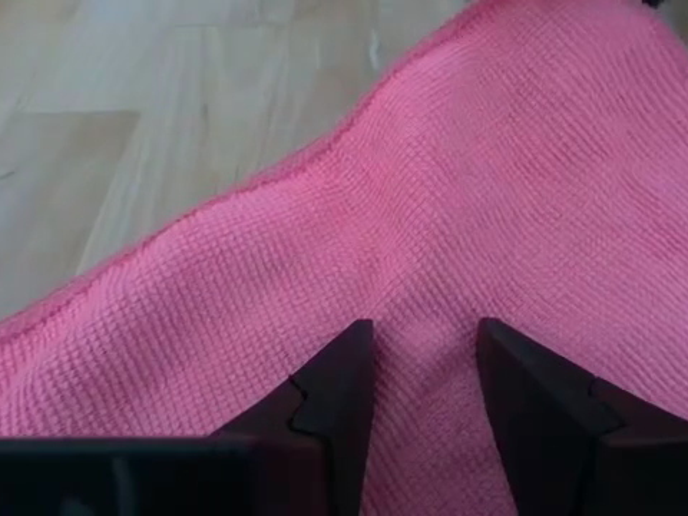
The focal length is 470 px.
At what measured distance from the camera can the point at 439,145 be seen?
123mm

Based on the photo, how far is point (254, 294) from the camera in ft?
0.38

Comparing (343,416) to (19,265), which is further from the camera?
(19,265)

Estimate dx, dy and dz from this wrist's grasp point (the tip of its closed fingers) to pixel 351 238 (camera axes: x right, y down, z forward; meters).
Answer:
(-0.018, -0.025, 0.012)

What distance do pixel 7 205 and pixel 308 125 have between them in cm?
9.0

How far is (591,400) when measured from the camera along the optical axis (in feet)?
0.21

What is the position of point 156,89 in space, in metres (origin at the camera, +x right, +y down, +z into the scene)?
(-0.061, -0.055, 0.157)

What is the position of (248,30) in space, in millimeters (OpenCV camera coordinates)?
(-33, -79, 165)

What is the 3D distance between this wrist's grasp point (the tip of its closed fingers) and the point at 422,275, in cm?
1.6

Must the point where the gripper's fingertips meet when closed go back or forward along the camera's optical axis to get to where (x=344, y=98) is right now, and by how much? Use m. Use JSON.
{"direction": "forward", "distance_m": 0.037}

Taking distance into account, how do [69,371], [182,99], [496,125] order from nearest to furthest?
[69,371] → [496,125] → [182,99]

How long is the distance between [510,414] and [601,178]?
0.07 m

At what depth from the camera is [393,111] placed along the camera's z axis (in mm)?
132

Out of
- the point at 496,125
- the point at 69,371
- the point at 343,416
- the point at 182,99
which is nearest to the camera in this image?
the point at 343,416

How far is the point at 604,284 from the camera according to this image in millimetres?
104

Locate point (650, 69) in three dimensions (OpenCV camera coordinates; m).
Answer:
(0.087, -0.054, 0.124)

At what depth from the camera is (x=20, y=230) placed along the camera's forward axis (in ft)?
0.45

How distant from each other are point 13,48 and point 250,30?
0.283 feet

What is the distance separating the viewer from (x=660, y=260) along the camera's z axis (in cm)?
10.5

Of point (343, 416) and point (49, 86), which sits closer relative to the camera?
point (343, 416)

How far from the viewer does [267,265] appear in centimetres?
11.7

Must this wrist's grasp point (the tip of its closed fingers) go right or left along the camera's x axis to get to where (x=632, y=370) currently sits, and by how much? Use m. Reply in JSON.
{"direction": "right", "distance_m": 0.042}

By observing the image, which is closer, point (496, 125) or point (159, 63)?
point (496, 125)

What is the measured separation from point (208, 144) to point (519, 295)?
0.327 ft

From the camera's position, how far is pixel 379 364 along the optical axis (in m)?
0.10

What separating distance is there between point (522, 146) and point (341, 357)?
0.08 m

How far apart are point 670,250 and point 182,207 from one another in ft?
0.42
